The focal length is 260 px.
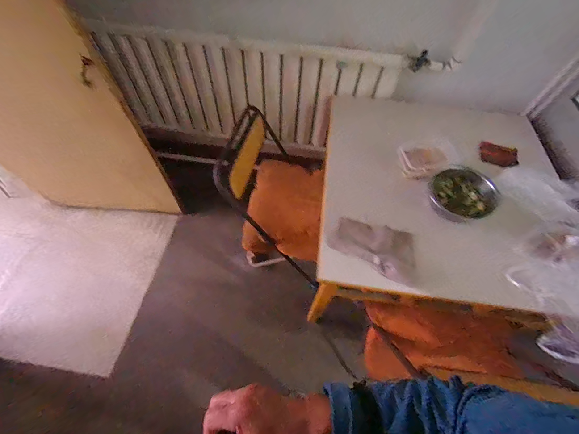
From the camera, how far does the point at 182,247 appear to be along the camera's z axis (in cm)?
167.5

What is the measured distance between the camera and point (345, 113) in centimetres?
122.4

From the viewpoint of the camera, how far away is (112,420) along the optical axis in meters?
1.11

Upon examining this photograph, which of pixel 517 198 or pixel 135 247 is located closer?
pixel 517 198

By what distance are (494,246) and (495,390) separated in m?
0.41

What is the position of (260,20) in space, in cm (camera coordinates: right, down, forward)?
(-11.2, -76.1, 98.9)

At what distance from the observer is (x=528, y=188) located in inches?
32.48

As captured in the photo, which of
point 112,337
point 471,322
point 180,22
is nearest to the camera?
point 471,322

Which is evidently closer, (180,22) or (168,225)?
(180,22)

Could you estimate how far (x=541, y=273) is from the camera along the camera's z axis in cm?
70.9

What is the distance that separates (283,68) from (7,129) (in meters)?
1.48

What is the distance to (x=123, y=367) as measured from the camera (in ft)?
4.56

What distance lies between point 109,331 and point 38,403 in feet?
1.80

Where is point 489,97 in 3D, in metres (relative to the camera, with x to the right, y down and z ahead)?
(0.859, -0.514, 1.096)

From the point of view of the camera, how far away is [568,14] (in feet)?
3.22

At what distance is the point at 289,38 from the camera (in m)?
1.02

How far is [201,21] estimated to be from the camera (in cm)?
102.0

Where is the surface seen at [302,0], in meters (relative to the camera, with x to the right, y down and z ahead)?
(0.045, -0.769, 0.904)

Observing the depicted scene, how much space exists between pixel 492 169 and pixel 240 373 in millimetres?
1450

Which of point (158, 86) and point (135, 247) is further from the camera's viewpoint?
point (135, 247)

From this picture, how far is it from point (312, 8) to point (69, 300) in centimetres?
195.1

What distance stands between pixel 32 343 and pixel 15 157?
1.02 metres

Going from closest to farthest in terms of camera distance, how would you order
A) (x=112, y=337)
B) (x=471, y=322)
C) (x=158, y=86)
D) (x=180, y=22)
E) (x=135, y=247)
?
(x=471, y=322) < (x=180, y=22) < (x=158, y=86) < (x=112, y=337) < (x=135, y=247)
